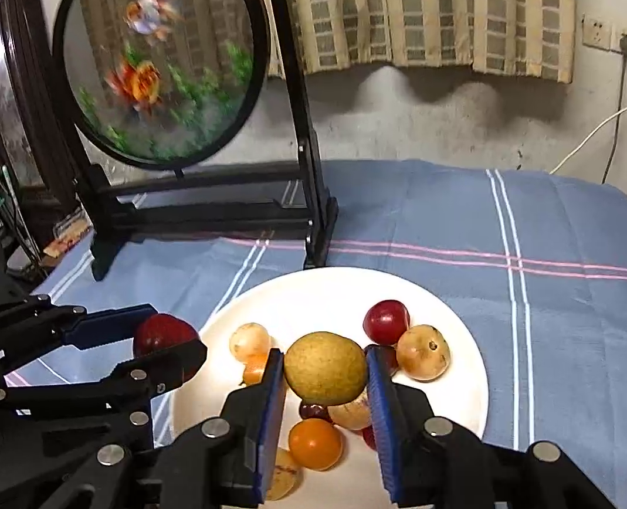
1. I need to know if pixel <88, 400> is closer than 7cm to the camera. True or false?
false
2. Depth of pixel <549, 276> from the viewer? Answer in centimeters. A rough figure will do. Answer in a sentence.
The depth is 32cm.
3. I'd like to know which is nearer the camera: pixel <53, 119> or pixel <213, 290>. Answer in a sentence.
Pixel <213, 290> is in front.
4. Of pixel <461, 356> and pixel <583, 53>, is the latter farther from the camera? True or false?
true
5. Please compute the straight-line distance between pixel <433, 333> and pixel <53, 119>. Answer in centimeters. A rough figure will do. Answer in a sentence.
They're about 166cm apart.
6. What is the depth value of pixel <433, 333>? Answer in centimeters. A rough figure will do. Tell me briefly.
Roughly 28cm.
